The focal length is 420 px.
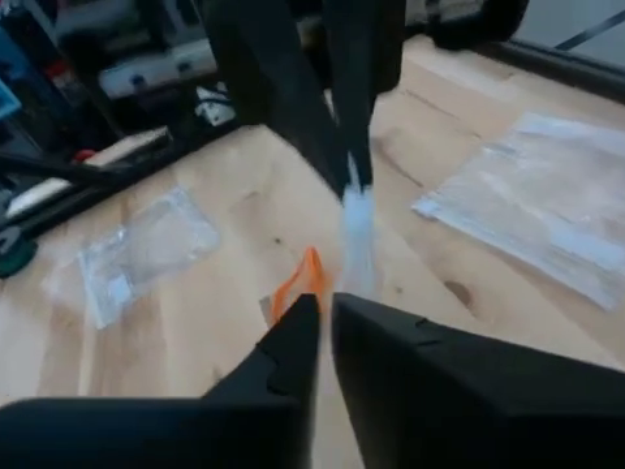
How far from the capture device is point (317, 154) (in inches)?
5.30

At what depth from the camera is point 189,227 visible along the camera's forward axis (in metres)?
0.474

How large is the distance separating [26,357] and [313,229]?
319 millimetres

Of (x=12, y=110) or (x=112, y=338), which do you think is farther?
(x=12, y=110)

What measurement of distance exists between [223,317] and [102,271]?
20.0 centimetres

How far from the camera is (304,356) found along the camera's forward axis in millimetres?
69

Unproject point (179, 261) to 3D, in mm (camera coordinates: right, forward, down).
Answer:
(-141, 434, 28)

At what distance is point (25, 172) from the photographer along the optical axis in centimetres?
53.6

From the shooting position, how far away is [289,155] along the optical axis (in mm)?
508

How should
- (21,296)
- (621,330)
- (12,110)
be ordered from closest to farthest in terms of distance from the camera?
(621,330) → (21,296) → (12,110)

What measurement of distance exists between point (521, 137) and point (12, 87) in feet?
8.278

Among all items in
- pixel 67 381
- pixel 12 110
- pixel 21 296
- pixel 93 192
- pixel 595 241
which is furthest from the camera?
pixel 12 110

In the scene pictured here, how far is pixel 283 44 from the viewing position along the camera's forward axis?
0.465 ft

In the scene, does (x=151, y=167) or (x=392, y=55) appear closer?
(x=392, y=55)

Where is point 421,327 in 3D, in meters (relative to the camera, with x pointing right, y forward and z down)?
(0.019, 0.074, 0.016)

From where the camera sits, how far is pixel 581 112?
39.5 cm

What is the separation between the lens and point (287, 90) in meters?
0.138

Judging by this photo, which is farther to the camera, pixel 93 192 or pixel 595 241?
pixel 93 192

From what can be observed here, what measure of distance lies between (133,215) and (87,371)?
230mm

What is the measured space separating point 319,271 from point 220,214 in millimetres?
166

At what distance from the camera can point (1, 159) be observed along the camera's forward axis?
20.40 inches

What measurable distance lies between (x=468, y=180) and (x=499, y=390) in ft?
1.173

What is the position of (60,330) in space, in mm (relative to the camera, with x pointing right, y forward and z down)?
(-263, 420, 100)
